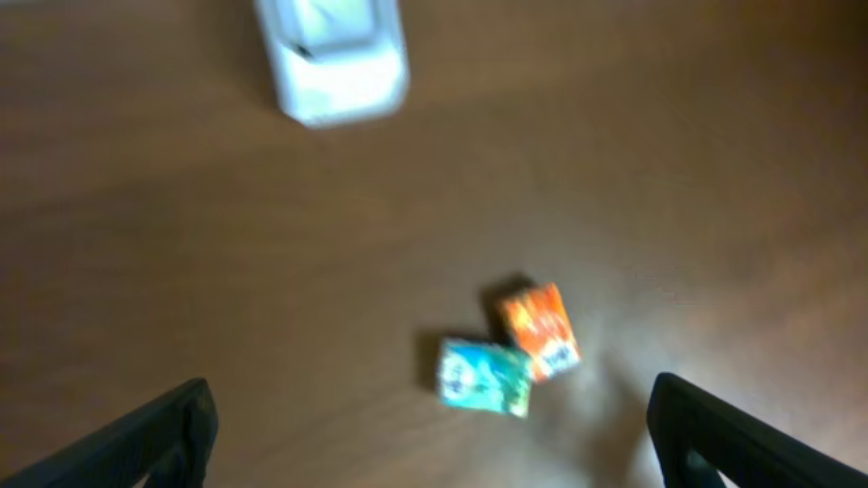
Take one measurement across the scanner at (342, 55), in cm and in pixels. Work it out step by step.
Physical size ≈ 9.6 cm
Edge pixels: (272, 66), (405, 47)
Size in pixels = √((405 - 272)² + (66 - 47)²) = 134 px
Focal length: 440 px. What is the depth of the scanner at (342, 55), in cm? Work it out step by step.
Depth = focal length · physical size / size in pixels = 440 · 9.6 / 134 = 31.5 cm
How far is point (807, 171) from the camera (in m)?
0.554
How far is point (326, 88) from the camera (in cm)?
33.4
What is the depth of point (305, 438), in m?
0.347
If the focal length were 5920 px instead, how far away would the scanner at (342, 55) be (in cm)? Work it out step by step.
Depth = focal length · physical size / size in pixels = 5920 · 9.6 / 134 = 424.1 cm
